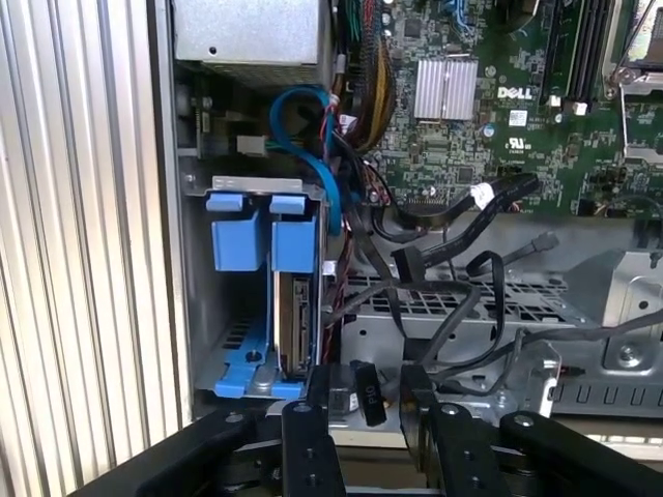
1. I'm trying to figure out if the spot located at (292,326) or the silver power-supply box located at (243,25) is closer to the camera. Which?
silver power-supply box
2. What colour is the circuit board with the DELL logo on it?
The circuit board is green.
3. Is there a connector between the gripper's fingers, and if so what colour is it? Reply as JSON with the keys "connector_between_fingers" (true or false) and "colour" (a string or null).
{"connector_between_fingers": true, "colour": "black"}
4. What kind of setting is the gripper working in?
It is working over the inside of an opened desktop computer case.
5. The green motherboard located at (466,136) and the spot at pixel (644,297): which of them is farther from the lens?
green motherboard located at (466,136)
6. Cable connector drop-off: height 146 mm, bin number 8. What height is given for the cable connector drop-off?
146 mm
